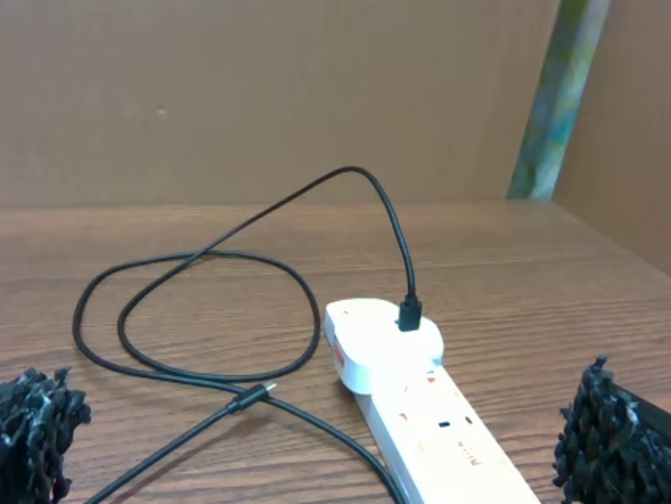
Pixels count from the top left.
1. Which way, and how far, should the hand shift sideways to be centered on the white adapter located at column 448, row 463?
68 millimetres right.
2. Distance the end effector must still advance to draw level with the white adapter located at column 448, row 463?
127 millimetres.
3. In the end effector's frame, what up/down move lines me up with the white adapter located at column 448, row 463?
168 millimetres down.
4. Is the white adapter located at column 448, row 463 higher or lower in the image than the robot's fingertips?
Lower.
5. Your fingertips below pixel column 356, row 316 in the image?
Yes.
